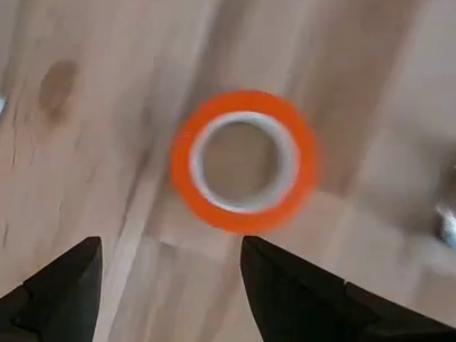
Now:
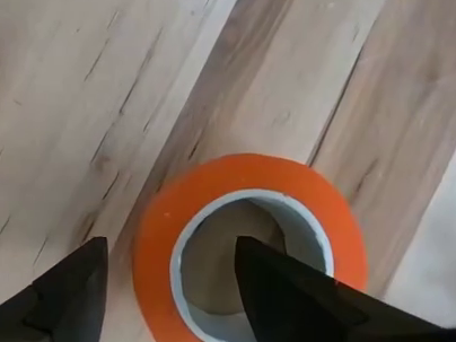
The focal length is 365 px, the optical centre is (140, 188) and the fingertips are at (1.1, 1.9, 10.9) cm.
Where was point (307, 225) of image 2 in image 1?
[278, 132]
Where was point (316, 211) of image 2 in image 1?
[285, 124]
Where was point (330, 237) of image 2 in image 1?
[295, 139]
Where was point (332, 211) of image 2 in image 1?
[295, 124]
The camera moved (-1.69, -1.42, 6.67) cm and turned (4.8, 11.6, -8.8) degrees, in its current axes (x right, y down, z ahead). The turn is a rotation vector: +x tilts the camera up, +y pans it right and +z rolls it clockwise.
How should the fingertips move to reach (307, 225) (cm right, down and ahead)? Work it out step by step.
In image 1: (278, 132)
Lens distortion: small
Without the rotation = (278, 132) rotated by (-4.8, -11.6, 8.8) degrees = (202, 180)
Parallax in x = 202 - 307 = -105 px
Pixels from centre = 202 - 140 = 62 px
Depth = (focal length × move right - pixels from centre × move ahead) / parallax = (365 × (-1.69) - 62 × 6.67) / (-105) = (-616.85 - 413.54) / (-105) = -1030.39 / (-105) = 9.8 cm
Right of the camera = (x - centre x) × depth / focal length = (307 - 140) × 9.8 / 365 = 4.5 cm
Down from the camera = (y - centre y) × depth / focal length = (225 - 188) × 9.8 / 365 = 1.0 cm
From the fingertips = (right, down, depth) - fingertips = (4.5, 1.0, 9.8) - (1.1, 1.9, 10.9) = (3.4, -0.9, -1.1) cm
Would the fingertips close on that exact spot? maybe
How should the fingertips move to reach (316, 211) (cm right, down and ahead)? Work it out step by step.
In image 1: (285, 124)
Lens distortion: small
Without the rotation = (285, 124) rotated by (-4.8, -11.6, 8.8) degrees = (209, 174)
Parallax in x = 209 - 316 = -107 px
Pixels from centre = 209 - 140 = 69 px
Depth = (focal length × move right - pixels from centre × move ahead) / parallax = (365 × (-1.69) - 69 × 6.67) / (-107) = (-616.85 - 460.23) / (-107) = -1077.08 / (-107) = 10.1 cm
Right of the camera = (x - centre x) × depth / focal length = (316 - 140) × 10.1 / 365 = 4.9 cm
Down from the camera = (y - centre y) × depth / focal length = (211 - 188) × 10.1 / 365 = 0.6 cm
From the fingertips = (right, down, depth) - fingertips = (4.9, 0.6, 10.1) - (1.1, 1.9, 10.9) = (3.8, -1.3, -0.8) cm
Would the fingertips close on that exact spot? maybe
